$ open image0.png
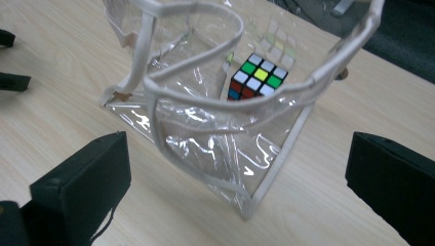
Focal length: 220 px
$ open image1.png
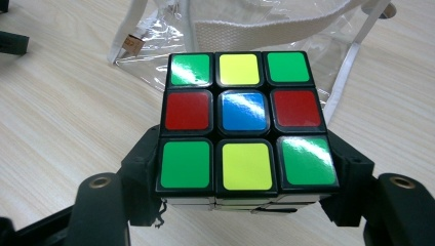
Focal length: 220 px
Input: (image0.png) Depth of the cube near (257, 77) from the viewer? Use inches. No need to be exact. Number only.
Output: 12
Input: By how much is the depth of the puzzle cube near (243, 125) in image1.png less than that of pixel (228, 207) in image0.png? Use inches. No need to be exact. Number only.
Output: 8
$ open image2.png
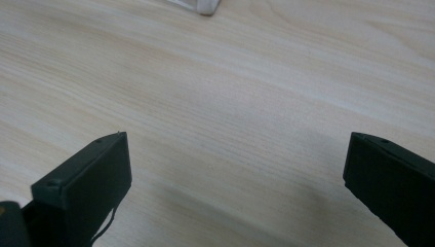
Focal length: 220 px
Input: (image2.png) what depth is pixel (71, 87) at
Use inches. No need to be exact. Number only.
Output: 5
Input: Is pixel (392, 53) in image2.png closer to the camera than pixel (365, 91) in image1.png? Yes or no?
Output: yes
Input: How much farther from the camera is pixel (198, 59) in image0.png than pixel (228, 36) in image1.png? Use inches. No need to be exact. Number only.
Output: 7
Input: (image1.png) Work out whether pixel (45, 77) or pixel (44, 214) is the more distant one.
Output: pixel (45, 77)
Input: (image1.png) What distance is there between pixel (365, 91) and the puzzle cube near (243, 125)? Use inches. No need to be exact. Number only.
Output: 10
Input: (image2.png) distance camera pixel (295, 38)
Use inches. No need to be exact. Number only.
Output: 6
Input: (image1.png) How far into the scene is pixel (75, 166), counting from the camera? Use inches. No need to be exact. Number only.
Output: 8
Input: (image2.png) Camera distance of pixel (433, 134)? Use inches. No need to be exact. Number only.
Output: 5
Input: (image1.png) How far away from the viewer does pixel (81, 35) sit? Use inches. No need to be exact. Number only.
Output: 11
